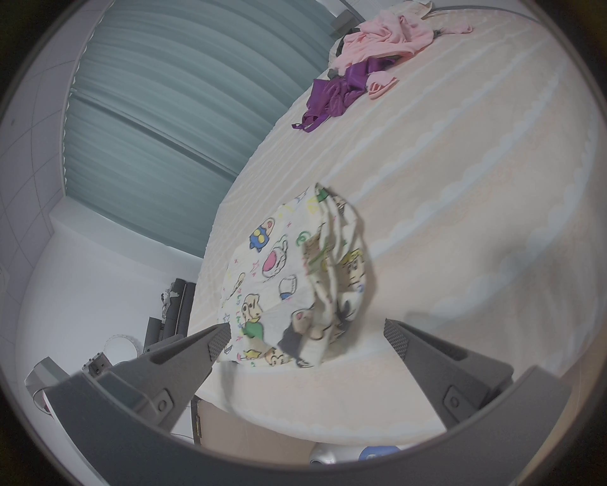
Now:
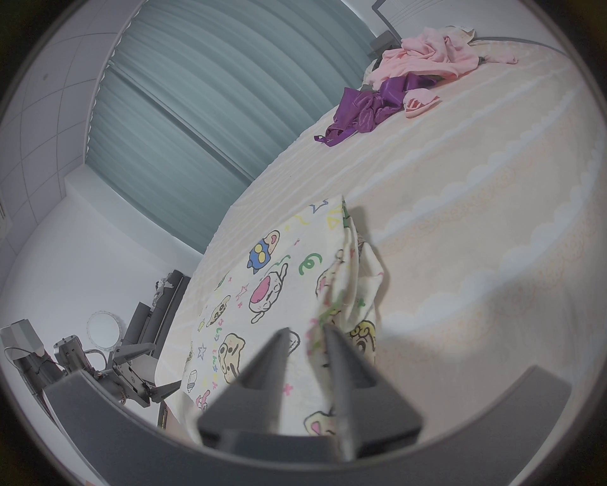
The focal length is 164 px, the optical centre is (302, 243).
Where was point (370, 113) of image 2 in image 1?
[339, 99]
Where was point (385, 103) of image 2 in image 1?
[351, 88]
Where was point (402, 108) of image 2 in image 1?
[366, 91]
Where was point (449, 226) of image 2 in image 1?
[404, 179]
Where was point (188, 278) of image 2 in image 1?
[191, 283]
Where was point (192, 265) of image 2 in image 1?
[193, 271]
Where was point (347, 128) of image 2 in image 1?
[321, 114]
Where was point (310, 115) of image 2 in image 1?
[282, 102]
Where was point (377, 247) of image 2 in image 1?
[355, 206]
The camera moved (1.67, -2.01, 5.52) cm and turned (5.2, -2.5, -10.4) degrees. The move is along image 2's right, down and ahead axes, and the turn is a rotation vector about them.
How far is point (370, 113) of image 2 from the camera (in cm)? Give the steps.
Same point in image 1: (339, 99)
Lens distortion: too large to triangulate
Depth by eye ≈ 25.4 cm
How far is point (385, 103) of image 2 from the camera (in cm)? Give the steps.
Same point in image 1: (351, 88)
Lens distortion: too large to triangulate
Depth by eye ≈ 24.2 cm
